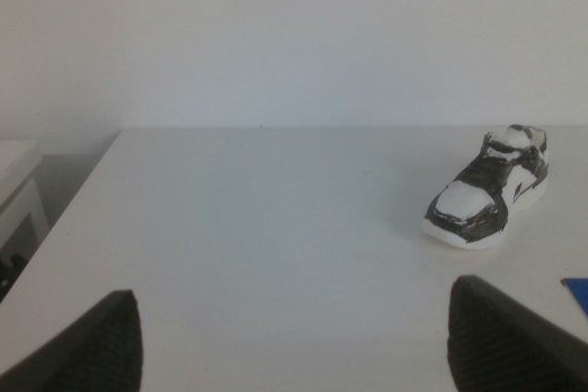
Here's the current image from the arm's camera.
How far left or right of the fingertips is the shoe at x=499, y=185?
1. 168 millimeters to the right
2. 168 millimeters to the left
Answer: 1.
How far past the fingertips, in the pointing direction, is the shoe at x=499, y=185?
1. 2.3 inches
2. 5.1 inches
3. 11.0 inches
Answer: 3.
